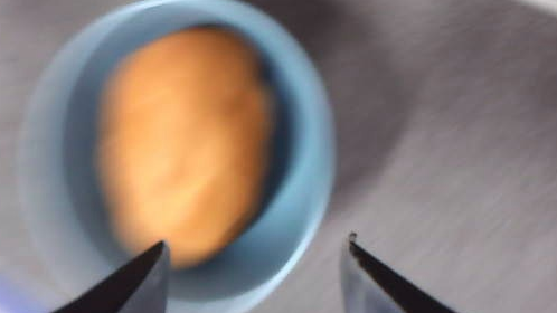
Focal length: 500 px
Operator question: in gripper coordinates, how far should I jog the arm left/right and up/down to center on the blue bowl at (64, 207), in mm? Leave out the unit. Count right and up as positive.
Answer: (-82, -25)
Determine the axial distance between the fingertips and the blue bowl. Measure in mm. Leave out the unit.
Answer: 75
